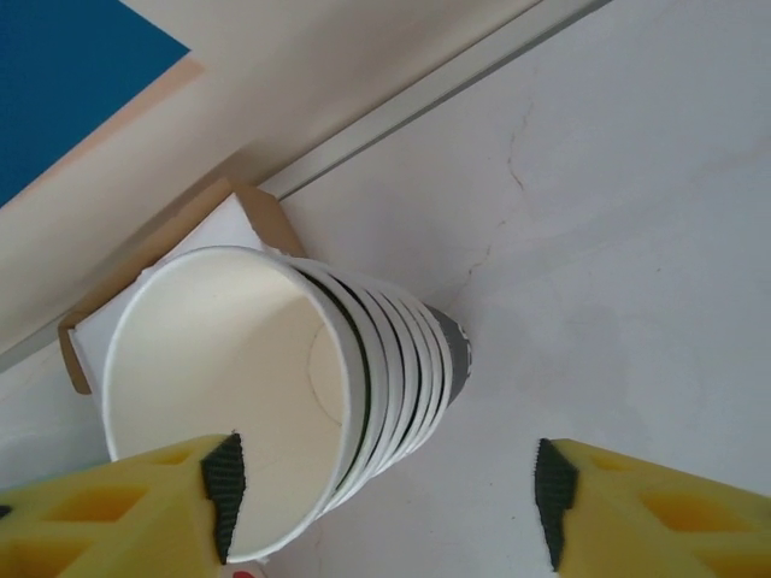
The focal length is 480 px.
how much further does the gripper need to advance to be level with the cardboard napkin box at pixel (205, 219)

That'd be 27.1 cm.

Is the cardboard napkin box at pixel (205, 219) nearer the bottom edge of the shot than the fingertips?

No.

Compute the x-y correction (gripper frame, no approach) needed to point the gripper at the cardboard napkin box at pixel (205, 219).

Move the gripper 13.8 cm left and 4.1 cm down.

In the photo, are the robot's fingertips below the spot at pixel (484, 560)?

No.

